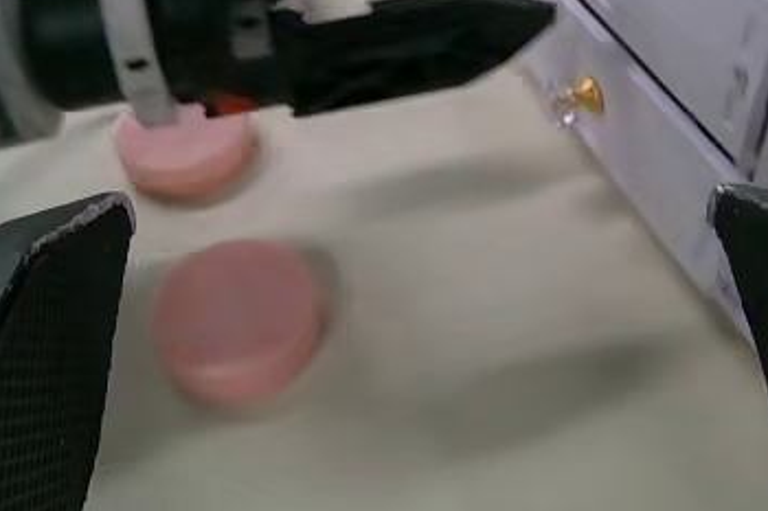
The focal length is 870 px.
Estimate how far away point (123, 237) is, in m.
0.097
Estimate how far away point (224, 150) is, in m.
0.333
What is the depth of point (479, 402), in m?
0.256
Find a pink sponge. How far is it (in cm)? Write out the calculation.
Position in the image: (238, 316)
Edge pixels: (154, 322), (321, 322)
Apparent span = 321 − 154 = 167 px
Physical span ≈ 5.3 cm
Depth = focal length × physical span / apparent span = 870 × 5.3 / 167 = 27.6 cm
